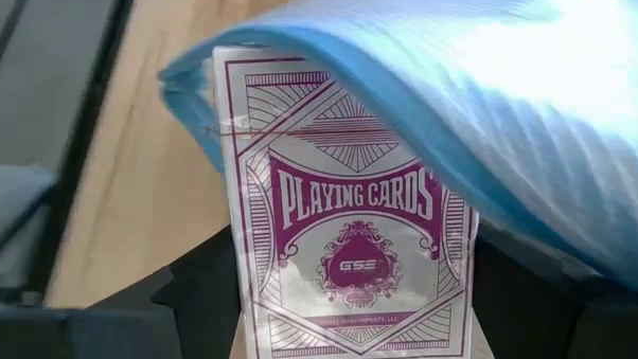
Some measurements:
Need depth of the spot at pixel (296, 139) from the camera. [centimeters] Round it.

About 8 centimeters.

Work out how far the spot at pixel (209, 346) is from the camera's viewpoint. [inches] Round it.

About 3 inches.

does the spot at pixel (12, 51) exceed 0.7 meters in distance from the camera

Yes.

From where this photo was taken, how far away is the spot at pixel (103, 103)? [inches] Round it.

About 9 inches.

